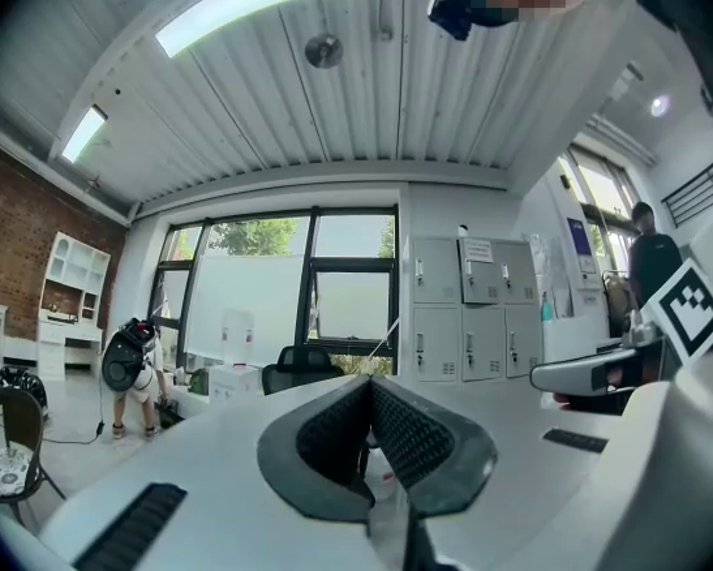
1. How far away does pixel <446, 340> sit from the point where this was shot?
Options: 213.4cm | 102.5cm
102.5cm
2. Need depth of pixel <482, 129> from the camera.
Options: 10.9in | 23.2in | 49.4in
49.4in
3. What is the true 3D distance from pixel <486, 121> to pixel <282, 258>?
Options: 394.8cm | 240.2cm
240.2cm
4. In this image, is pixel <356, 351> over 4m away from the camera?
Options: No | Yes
No
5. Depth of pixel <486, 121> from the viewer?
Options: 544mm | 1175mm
1175mm
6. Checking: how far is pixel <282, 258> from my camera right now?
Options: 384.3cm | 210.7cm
210.7cm
